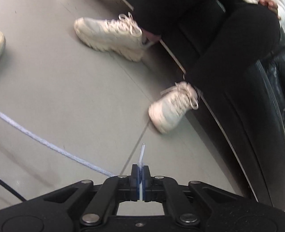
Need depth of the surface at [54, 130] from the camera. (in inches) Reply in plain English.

The camera is separated from the surface at [54, 130] by 9.8 in.

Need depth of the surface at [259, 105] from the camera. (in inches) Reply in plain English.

The camera is separated from the surface at [259, 105] by 19.0 in.

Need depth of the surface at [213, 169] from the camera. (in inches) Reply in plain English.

The camera is separated from the surface at [213, 169] by 24.7 in.

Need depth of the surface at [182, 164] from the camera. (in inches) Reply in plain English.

The camera is separated from the surface at [182, 164] by 18.6 in.

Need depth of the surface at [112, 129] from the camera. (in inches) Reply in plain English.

The camera is separated from the surface at [112, 129] by 13.5 in.

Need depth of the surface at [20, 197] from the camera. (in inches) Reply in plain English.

The camera is separated from the surface at [20, 197] by 6.3 in.

